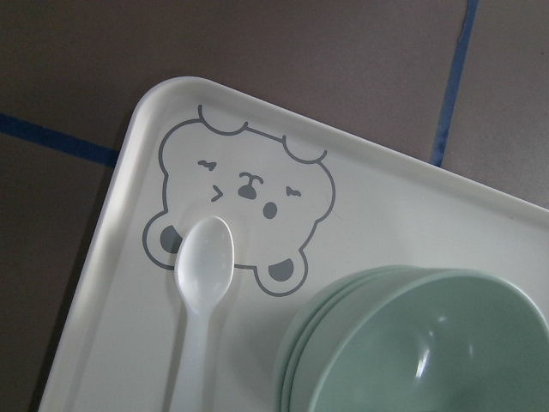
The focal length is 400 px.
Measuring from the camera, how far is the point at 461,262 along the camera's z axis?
28.6 centimetres

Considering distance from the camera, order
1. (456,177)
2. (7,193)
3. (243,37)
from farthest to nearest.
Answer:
(456,177) > (243,37) > (7,193)

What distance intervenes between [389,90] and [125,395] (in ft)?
0.830

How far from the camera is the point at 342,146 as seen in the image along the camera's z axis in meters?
0.264

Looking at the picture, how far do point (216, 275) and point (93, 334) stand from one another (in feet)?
0.240

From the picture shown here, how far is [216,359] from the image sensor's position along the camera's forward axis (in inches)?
9.24

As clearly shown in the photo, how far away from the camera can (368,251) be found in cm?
26.6

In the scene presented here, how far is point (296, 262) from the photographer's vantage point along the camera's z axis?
0.252 m

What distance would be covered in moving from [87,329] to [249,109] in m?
0.157

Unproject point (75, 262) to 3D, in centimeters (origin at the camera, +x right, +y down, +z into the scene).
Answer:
(-10.9, 2.9, 21.8)

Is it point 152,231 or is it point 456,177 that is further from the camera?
point 456,177

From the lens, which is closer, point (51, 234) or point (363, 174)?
point (51, 234)

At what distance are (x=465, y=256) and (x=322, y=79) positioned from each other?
0.162 meters

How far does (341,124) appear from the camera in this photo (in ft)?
0.875

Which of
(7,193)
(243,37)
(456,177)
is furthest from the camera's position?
(456,177)

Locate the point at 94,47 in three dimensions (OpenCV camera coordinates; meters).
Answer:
(-0.103, -0.092, 0.228)

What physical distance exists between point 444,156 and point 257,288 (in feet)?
0.539

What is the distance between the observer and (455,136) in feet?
0.953

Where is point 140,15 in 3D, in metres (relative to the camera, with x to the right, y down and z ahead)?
(-0.079, -0.113, 0.235)

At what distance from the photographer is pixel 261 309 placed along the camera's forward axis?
24.4cm

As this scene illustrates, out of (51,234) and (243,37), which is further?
(243,37)

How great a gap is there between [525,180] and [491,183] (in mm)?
32

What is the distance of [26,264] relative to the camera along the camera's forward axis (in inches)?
8.36
